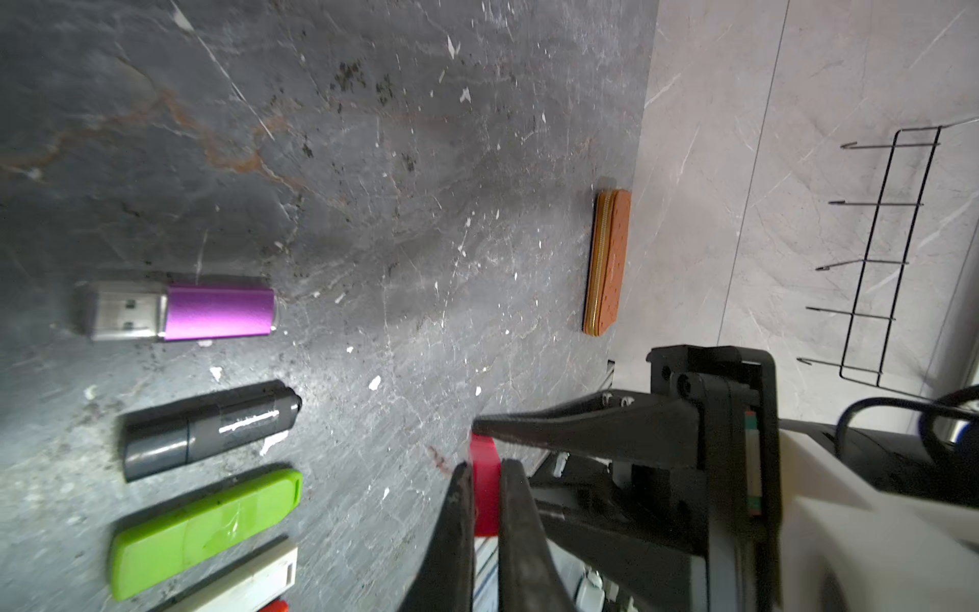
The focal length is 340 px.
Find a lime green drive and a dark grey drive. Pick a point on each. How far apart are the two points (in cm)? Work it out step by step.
Lime green drive: pixel (207, 529), depth ≈ 12.4 cm
Dark grey drive: pixel (211, 429), depth ≈ 12.0 cm
Gap in the image plane ≈ 3.5 cm
Depth gap = 12.4 − 12.0 = 0.4 cm
Straight-line distance = √(gap in the image plane² + depth gap²) = √(3.5² + 0.4²) = 3.5 cm
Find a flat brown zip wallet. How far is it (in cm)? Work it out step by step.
Pixel: (606, 264)
Opposite edges: (599, 335), (614, 188)
Size in the image = √((614 − 599)² + (335 − 188)²) = 148 px
Actual size ≈ 19.4 cm
Distance = focal length × actual size ÷ size in the image = 340 × 19.4 ÷ 148 = 44.6 cm
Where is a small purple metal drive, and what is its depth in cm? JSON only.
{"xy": [217, 312], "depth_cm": 11.6}
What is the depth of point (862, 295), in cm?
52.6
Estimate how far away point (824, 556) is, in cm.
6.1
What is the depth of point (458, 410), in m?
0.26
